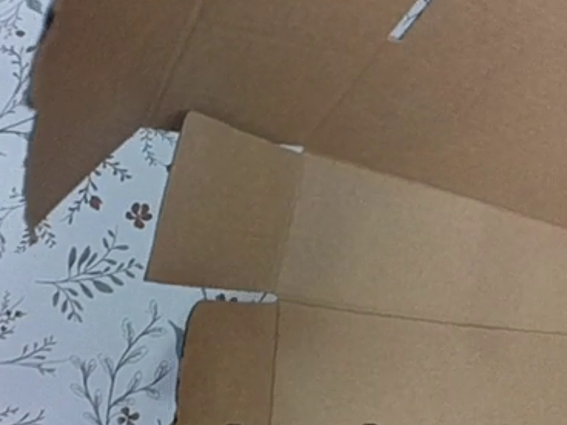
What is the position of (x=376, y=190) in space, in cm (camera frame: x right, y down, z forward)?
(4.1, -1.0, 22.6)

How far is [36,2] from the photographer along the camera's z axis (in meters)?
0.397

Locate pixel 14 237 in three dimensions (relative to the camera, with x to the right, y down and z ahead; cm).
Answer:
(-17.5, 1.8, 31.2)

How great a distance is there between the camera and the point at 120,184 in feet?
1.090

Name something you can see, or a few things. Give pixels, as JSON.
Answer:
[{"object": "box", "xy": [459, 356]}]

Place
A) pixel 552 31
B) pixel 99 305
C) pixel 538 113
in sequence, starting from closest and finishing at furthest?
pixel 552 31 < pixel 538 113 < pixel 99 305

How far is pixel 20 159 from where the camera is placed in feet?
1.101

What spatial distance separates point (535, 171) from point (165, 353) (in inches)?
8.61

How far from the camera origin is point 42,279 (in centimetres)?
30.2

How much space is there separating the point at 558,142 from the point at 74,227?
0.912 ft

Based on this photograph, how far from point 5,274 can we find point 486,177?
284 millimetres

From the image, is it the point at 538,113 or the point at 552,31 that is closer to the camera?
the point at 552,31

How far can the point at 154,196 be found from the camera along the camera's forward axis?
330 mm

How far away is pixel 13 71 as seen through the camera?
36.5cm

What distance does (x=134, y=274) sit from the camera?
0.308m

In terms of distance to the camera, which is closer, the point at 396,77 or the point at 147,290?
the point at 396,77

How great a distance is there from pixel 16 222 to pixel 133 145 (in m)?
0.095

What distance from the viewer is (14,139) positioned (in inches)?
13.45
